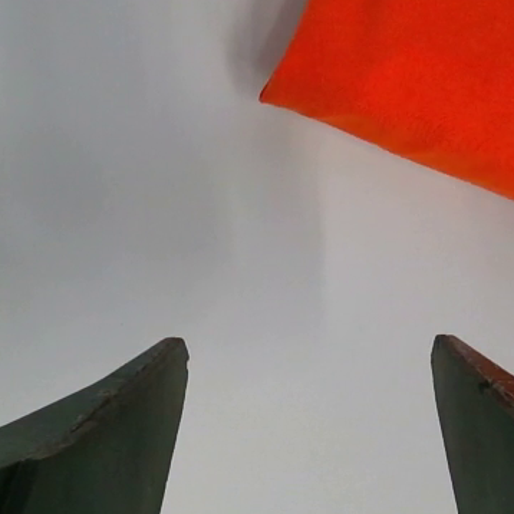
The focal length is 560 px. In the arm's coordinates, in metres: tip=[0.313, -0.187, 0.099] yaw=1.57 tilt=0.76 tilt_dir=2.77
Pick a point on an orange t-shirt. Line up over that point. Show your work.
Orange t-shirt: at (510, 76)
Where the gripper would land: (240, 287)
Gap right in the image ≈ 0.100 m
Gap up in the image ≈ 0.082 m
Image right, in the arm's axes = (cos(yaw), sin(yaw)) = (cos(1.57), sin(1.57)) = (0.001, 1.000)
Image up, in the arm's axes = (-sin(yaw), cos(yaw)) = (-1.000, 0.001)
Move = gap right * image right + gap up * image up = 0.100 * (0.001, 1.000) + 0.082 * (-1.000, 0.001) = (-0.082, 0.100) m
Goal = tip + move = (0.313, -0.187) + (-0.082, 0.100) = (0.231, -0.087) m
Distance to move = sqrt((-0.082)^2 + 0.100^2) = 0.129 m
Lined up before the move (within 0.02 m)? 0.129 >= 0.02, so no
